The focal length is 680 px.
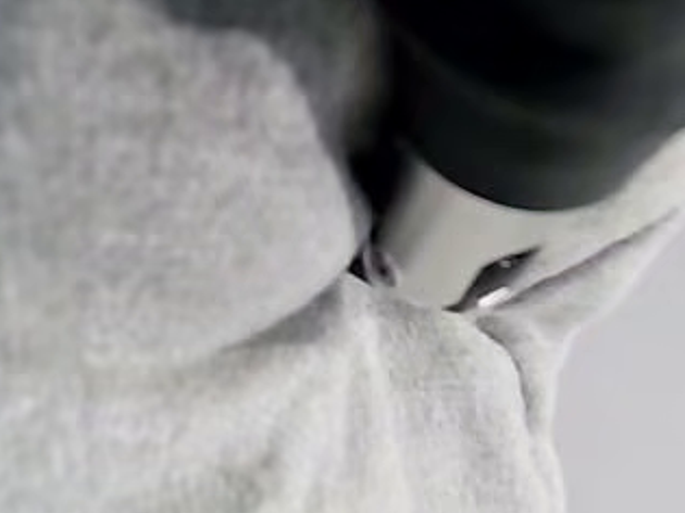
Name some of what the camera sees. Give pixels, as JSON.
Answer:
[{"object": "grey cushion", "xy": [20, 418]}]

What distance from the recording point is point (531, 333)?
128 millimetres

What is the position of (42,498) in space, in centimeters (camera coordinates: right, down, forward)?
(-2.5, 2.0, 5.4)

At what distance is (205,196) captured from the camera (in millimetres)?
60

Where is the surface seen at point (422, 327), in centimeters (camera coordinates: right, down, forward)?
(1.2, 1.1, 11.3)

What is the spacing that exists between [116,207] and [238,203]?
0.037ft

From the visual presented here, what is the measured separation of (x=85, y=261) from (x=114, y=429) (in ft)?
0.051

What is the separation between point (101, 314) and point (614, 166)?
5.1 centimetres

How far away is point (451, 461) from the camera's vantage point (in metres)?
0.113

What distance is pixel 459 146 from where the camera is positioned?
0.070 meters

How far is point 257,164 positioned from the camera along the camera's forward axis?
0.203 feet

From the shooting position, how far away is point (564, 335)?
13.1 centimetres

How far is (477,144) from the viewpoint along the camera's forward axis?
70 millimetres

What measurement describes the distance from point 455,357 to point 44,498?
0.249 ft

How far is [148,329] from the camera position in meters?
0.060
